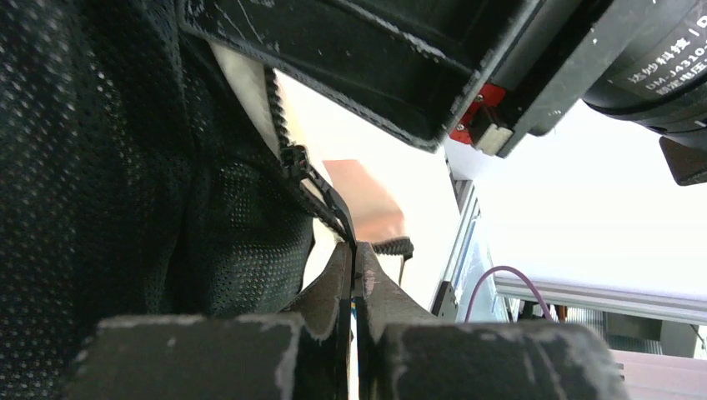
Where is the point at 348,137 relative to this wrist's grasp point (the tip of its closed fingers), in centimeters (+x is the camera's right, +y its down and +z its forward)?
(-0.8, -7.4, 16.4)

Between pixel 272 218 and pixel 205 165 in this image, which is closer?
pixel 205 165

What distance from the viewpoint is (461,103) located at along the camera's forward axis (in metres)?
0.09

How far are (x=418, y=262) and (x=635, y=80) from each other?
0.37 metres

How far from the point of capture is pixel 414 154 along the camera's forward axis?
0.44m

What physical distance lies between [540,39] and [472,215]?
58.6 cm

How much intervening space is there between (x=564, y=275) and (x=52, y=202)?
81.5cm

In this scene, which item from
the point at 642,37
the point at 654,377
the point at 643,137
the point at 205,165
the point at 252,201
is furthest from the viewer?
the point at 643,137

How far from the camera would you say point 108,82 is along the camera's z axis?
100 millimetres

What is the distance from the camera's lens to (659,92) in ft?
0.33

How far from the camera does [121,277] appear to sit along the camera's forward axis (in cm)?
11.1

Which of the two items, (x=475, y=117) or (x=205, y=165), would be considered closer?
(x=475, y=117)

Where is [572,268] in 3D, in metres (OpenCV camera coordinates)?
(0.418, 0.133, 0.702)

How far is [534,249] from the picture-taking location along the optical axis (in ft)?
2.32

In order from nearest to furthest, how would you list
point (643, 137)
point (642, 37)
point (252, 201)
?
point (642, 37)
point (252, 201)
point (643, 137)

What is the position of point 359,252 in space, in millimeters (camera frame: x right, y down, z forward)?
(0, 18, 122)

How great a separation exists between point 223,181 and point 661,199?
0.64 metres

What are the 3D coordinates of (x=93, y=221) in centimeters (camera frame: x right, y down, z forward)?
(-7.5, 0.6, 10.1)

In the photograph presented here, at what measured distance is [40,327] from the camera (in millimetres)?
96

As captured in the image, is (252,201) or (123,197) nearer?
(123,197)

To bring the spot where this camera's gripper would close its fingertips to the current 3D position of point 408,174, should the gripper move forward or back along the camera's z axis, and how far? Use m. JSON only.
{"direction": "forward", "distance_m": 0.271}

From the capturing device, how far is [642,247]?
60.5 centimetres

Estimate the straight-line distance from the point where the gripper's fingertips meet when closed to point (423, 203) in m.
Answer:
0.32

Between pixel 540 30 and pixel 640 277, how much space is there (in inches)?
29.87

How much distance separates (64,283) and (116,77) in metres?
0.06

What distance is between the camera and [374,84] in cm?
10.3

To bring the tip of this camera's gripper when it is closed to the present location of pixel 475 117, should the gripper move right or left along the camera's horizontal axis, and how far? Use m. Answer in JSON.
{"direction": "right", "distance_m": 0.036}
